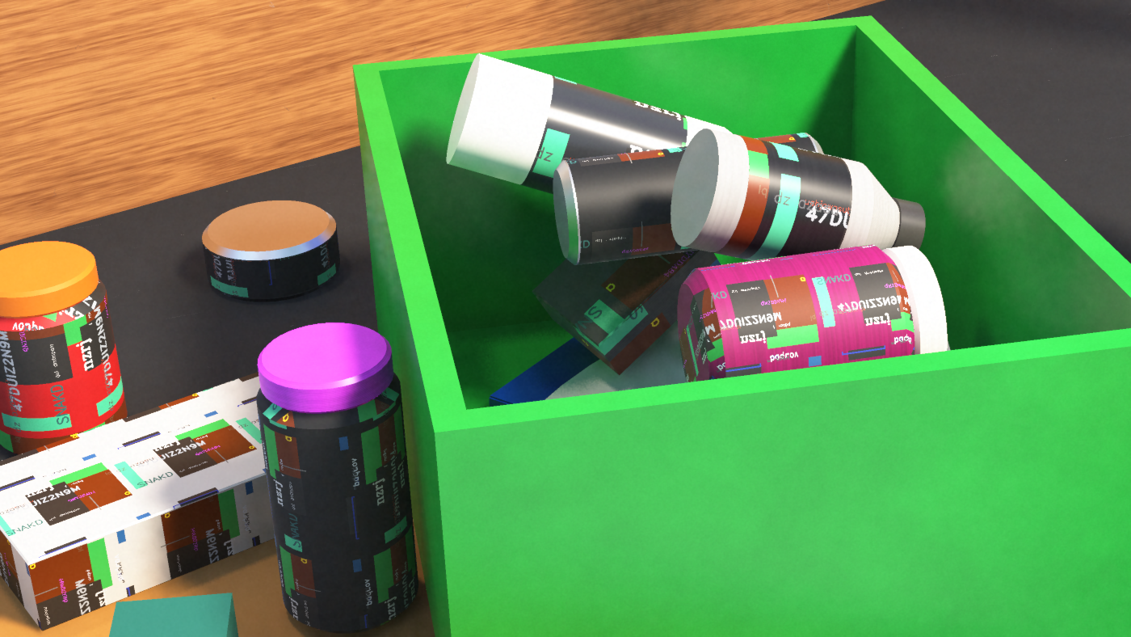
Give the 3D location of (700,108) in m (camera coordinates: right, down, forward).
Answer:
(0.078, -0.120, 1.042)

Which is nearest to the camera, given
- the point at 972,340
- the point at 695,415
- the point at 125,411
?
the point at 695,415

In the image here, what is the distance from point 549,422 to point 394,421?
0.147 m

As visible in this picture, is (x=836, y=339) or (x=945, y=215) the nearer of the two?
(x=836, y=339)

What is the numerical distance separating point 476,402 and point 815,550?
1.082 ft

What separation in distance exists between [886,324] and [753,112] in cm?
28.6

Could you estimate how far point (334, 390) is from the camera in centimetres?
76.8

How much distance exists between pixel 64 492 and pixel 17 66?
1.364 ft

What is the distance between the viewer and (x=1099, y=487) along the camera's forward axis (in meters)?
0.724

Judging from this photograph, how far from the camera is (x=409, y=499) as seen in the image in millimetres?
824

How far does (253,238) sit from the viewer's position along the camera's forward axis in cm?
113.6

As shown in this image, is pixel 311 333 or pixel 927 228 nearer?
pixel 311 333

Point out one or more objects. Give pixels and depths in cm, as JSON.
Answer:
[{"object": "can", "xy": [271, 251], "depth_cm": 112.0}]

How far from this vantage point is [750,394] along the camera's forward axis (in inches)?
26.57

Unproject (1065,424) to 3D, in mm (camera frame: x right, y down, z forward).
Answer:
(195, 41, 707)

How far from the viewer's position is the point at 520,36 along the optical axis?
55.27 inches

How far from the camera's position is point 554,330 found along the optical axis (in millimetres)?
1077

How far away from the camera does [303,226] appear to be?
3.770ft
